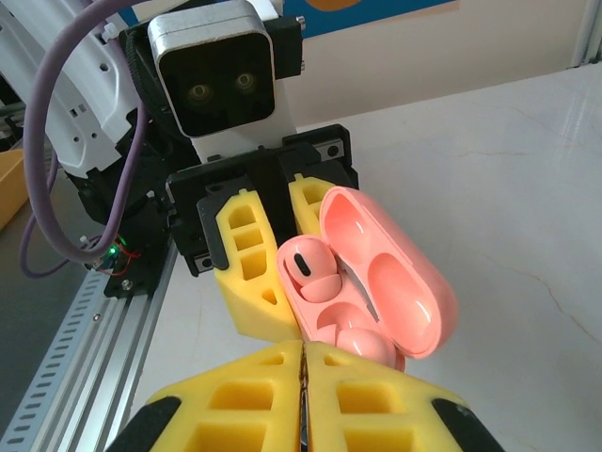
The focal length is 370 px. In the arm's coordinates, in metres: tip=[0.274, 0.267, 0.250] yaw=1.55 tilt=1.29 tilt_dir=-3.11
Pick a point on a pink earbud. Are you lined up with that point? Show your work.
Pink earbud: pixel (310, 263)
Going straight down, the gripper lands: below the image
Error right in the image ≈ 0.002 m
Error up in the image ≈ 0.029 m
Image right, in the arm's axes = (cos(yaw), sin(yaw)) = (cos(1.55), sin(1.55)) = (0.021, 1.000)
Image up, in the arm's axes = (-sin(yaw), cos(yaw)) = (-1.000, 0.021)
Move = error right · image right + error up · image up = 0.002 · (0.021, 1.000) + 0.029 · (-1.000, 0.021) = (-0.029, 0.003) m
New position = tip + move = (0.274, 0.267) + (-0.029, 0.003) = (0.245, 0.270) m
Distance to move = √((-0.029)² + 0.003²) = 0.029 m
Lined up (within 0.02 m)? 0.029 ≥ 0.02, so no
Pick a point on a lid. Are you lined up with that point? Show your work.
Lid: pixel (412, 298)
Going straight down, the gripper lands: below the image
Error right in the image ≈ 0.030 m
Error up in the image ≈ 0.013 m
Image right, in the arm's axes = (cos(yaw), sin(yaw)) = (cos(1.55), sin(1.55)) = (0.021, 1.000)
Image up, in the arm's axes = (-sin(yaw), cos(yaw)) = (-1.000, 0.021)
Move = error right · image right + error up · image up = 0.030 · (0.021, 1.000) + 0.013 · (-1.000, 0.021) = (-0.012, 0.030) m
New position = tip + move = (0.274, 0.267) + (-0.012, 0.030) = (0.262, 0.297) m
Distance to move = √((-0.012)² + 0.030²) = 0.032 m
Lined up (within 0.02 m)? 0.032 ≥ 0.02, so no
